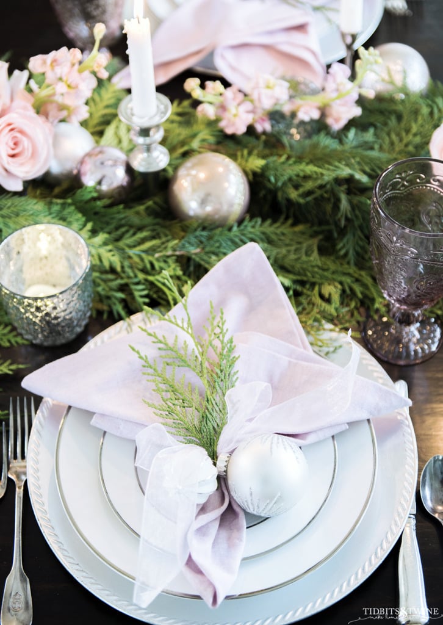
Operator: need width of the silver mercury glass ornament located at [265, 473]
Measure in inches. Digits only.
Robot: 2.6
Operator: Is the silver mercury glass ornament located at [265, 473] or the silver candlestick holder located at [147, 135] the nearer one?
Robot: silver mercury glass ornament
Operator: Need the white dinner plate located at [263, 540]'s length. Measure in inches. Digits only.
Robot: 9.8
Operator: Width of the green cedar sprig located at [204, 384] please. Measure in inches. Digits only.
Robot: 3.0
